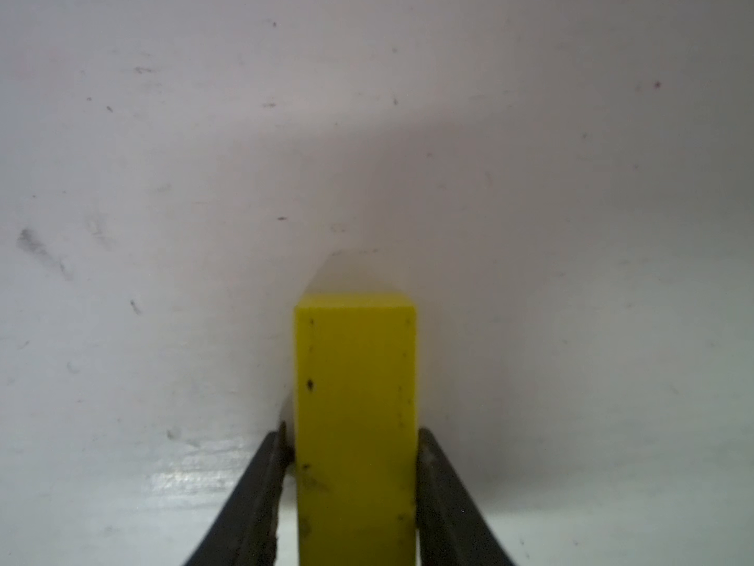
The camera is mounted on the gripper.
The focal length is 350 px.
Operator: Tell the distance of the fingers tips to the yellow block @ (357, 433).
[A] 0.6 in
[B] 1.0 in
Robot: B
